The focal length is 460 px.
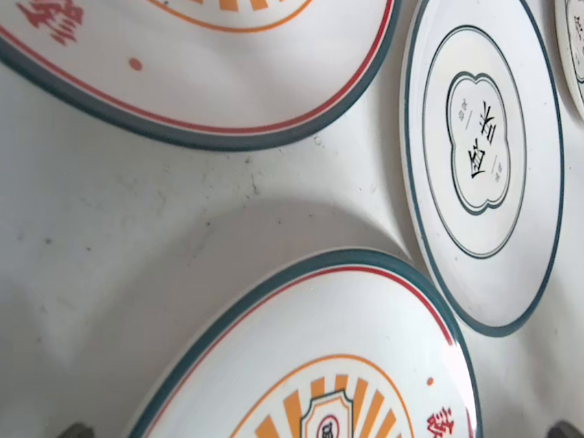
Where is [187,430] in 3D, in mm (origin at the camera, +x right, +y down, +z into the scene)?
(-26, 50, 126)

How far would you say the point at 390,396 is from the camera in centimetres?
18.4

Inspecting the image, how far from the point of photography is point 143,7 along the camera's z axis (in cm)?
12.0

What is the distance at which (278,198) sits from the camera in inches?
6.18

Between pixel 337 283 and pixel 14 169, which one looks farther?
pixel 337 283

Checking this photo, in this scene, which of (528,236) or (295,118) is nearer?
(295,118)

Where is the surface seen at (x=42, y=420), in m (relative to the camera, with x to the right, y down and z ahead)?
(-0.055, 0.041, 0.109)

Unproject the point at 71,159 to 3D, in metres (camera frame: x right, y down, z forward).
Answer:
(-0.052, -0.014, 0.112)

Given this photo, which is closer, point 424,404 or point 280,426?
point 280,426

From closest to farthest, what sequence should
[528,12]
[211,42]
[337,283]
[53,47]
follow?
[53,47]
[211,42]
[337,283]
[528,12]

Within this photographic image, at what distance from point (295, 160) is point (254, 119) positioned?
0.03 metres

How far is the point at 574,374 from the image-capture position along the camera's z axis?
0.35m

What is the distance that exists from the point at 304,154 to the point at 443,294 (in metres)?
0.09

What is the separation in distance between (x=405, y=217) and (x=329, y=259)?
0.07 m

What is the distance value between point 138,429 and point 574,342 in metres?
0.34

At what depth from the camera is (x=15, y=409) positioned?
4.14 inches

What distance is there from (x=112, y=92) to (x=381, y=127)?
0.12 meters

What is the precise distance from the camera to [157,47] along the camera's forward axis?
0.397 feet

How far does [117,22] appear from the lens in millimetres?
114

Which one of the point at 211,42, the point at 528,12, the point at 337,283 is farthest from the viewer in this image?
the point at 528,12

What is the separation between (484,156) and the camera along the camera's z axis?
24.5cm

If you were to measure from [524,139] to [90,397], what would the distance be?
268 mm

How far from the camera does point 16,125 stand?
0.10 meters
